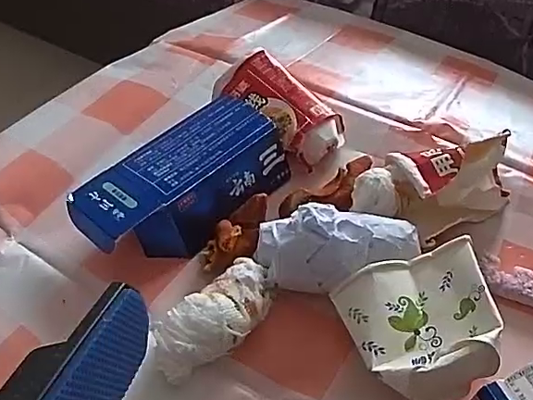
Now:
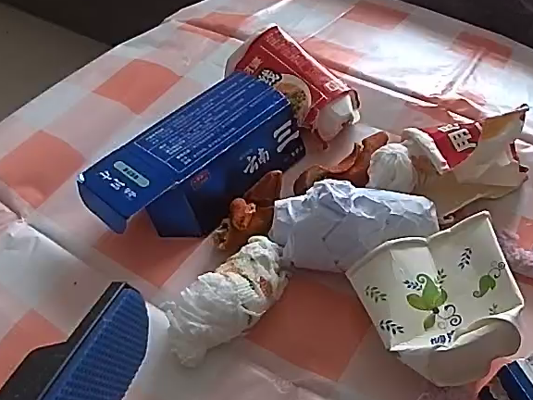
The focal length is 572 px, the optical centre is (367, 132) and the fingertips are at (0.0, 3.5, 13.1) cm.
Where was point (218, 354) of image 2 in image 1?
[204, 373]
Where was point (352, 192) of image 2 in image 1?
[335, 215]
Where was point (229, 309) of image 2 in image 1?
[214, 329]
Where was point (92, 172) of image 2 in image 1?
[80, 192]
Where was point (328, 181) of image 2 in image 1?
[313, 204]
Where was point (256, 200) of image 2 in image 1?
[242, 222]
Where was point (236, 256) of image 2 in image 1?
[221, 277]
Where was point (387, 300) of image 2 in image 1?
[369, 322]
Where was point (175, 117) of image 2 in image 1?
[163, 139]
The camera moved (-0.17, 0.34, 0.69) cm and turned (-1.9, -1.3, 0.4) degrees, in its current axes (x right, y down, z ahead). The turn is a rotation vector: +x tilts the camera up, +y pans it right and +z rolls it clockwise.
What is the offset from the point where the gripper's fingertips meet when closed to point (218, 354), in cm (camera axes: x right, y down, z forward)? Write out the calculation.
In image 1: (204, 373)
Lens distortion: too large to triangulate
Depth by eye ~ 27.5 cm
Right of the camera ~ -7.8 cm
Down from the camera ~ 11.6 cm
From the fingertips = (right, down, depth) - fingertips = (-7.8, 11.6, 27.5) - (0.0, 3.5, 13.1) = (-7.8, 8.1, 14.4) cm
Would the fingertips close on that exact spot? no
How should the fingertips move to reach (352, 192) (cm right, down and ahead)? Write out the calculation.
In image 1: (335, 215)
Lens distortion: small
With the camera's turn undone = (335, 215) rotated by (1.9, 1.3, -0.4) degrees = (349, 196)
Disparity in y = 196 - 192 = 4 px, too small to triangulate
Depth by eye ~ 31.4 cm
Right of the camera = (x - centre x) * depth / focal length = (352 - 367) * 31.4 / 572 = -0.8 cm
Down from the camera = (y - centre y) * depth / focal length = (192 - 132) * 31.4 / 572 = 3.3 cm
From the fingertips = (right, down, depth) - fingertips = (-0.8, 3.3, 31.4) - (0.0, 3.5, 13.1) = (-0.8, -0.2, 18.3) cm
Would the fingertips close on that exact spot? no
